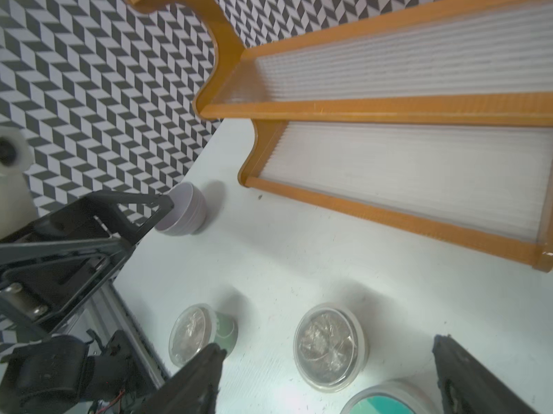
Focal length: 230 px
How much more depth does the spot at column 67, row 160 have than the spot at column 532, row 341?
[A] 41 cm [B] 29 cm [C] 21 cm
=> A
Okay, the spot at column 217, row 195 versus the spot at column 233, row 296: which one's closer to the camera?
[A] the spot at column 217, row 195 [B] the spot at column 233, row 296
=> B
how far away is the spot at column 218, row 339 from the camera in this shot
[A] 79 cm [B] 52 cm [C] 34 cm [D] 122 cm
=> C
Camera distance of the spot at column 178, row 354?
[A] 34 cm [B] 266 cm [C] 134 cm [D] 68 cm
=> A
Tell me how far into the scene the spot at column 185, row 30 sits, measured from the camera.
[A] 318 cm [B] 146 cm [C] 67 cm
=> C
